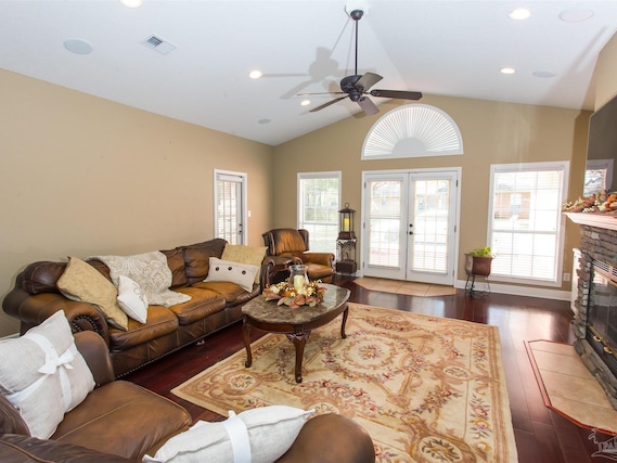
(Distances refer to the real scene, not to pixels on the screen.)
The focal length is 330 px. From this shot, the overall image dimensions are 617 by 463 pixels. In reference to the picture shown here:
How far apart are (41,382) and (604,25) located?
4.56m

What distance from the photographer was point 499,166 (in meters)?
5.34

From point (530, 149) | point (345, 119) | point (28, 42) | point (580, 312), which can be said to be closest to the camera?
point (28, 42)

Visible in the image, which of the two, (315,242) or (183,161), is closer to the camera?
(183,161)

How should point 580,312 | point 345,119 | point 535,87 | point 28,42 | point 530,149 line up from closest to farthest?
point 28,42, point 580,312, point 535,87, point 530,149, point 345,119

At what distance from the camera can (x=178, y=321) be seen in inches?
127

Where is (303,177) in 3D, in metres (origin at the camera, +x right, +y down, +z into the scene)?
(-0.12, -1.16, 7.06)

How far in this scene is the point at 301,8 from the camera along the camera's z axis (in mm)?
2964

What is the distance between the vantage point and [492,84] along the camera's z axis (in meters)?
4.50

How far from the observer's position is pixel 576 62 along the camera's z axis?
11.3 ft

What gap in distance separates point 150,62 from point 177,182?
1.90 meters

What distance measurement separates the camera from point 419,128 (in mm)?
5909

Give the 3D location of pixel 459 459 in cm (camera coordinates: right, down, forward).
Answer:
(90, 136, 198)

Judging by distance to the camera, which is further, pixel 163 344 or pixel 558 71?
pixel 558 71

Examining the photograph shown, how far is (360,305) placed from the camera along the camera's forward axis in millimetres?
4784

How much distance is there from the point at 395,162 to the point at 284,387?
4.68 m

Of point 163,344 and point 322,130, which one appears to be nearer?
point 163,344

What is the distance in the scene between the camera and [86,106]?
371 cm

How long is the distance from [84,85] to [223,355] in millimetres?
3269

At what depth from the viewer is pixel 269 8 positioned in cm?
290

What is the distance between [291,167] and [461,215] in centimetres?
352

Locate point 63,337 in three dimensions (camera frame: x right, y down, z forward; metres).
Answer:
(-1.27, 0.55, 1.68)

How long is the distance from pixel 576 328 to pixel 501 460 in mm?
2284
